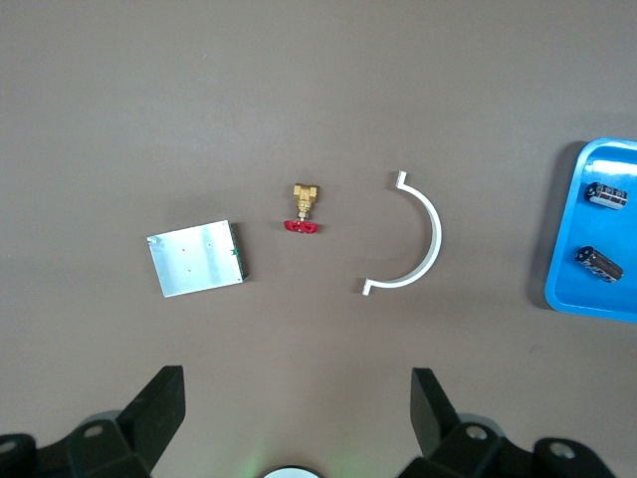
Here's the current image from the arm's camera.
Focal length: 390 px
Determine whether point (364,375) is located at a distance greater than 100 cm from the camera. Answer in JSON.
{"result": false}
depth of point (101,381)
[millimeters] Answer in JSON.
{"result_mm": 671}
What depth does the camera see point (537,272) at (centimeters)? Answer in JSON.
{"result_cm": 61.2}
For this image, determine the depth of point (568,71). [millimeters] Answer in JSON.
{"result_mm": 561}
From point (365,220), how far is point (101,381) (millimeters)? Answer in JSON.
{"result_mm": 539}
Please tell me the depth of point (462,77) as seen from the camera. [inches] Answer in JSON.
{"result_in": 22.3}
